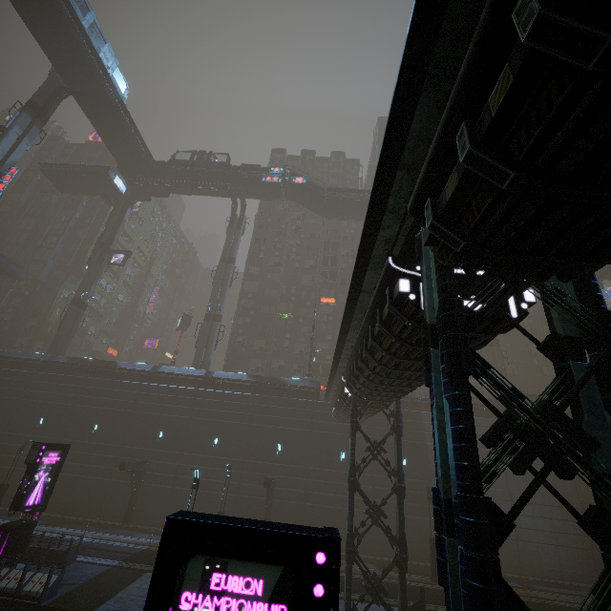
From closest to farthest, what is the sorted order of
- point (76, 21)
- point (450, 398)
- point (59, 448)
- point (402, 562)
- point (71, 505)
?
point (450, 398) < point (402, 562) < point (59, 448) < point (71, 505) < point (76, 21)

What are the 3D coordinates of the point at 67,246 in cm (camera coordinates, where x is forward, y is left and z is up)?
(5394, 4205, 1037)

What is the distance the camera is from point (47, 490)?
1742 cm

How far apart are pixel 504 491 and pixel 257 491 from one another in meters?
22.0

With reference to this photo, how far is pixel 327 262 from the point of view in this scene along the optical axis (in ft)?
164

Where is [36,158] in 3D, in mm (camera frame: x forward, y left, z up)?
(61844, 54403, 29859)

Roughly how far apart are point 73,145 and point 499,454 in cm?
8870

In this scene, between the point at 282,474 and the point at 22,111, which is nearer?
the point at 282,474

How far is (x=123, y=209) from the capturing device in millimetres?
46625

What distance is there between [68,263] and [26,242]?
8696mm

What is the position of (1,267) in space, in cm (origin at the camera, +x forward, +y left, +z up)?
(4184, 4165, 517)

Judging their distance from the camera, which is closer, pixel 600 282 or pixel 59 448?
pixel 59 448

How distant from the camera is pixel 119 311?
214ft

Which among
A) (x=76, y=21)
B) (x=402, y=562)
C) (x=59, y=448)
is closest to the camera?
(x=402, y=562)

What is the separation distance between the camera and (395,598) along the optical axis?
17828mm

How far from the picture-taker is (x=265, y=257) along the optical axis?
5047 centimetres

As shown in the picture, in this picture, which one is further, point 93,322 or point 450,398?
point 93,322

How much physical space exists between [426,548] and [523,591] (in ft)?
22.0

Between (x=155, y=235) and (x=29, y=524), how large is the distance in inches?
2761

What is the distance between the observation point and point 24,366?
110ft

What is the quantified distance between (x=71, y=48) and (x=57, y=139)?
4497cm

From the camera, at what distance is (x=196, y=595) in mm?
3723

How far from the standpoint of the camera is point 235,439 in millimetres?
29500
